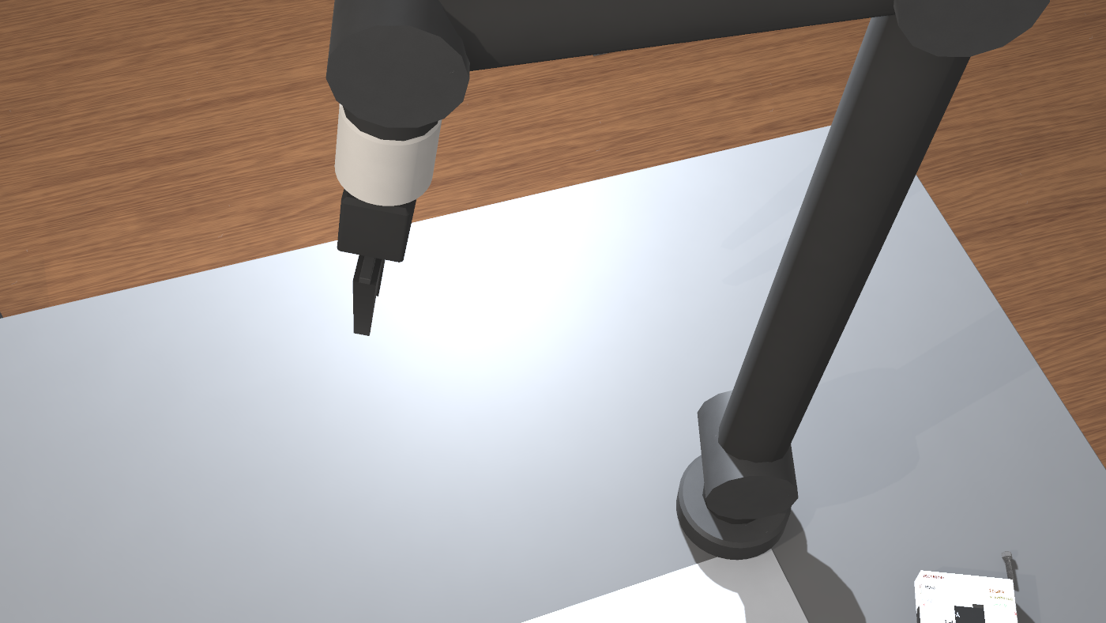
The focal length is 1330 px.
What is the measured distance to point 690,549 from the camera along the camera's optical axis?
1.36 m

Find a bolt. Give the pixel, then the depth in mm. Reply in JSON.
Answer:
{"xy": [1008, 564], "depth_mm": 1348}

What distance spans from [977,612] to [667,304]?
1.574 ft

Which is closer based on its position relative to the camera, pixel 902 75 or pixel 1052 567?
pixel 902 75

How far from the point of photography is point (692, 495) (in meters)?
1.35

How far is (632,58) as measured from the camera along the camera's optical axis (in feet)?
9.34

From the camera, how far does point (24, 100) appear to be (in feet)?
8.97

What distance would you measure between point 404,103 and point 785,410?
49.0 centimetres

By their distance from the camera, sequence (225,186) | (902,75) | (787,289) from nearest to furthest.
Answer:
(902,75) → (787,289) → (225,186)

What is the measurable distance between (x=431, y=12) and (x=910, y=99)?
0.31 metres

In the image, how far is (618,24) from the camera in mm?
805

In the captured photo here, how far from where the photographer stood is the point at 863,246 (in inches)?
38.45

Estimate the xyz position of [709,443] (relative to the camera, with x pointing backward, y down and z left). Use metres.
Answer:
(-1.270, 0.127, -0.150)

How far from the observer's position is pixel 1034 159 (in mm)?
2697

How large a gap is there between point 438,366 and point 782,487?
43.0cm

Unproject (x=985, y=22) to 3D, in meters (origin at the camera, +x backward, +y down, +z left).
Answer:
(-0.783, -0.170, -0.255)

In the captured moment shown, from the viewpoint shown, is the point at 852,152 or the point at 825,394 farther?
the point at 825,394

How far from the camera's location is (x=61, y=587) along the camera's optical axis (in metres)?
1.32
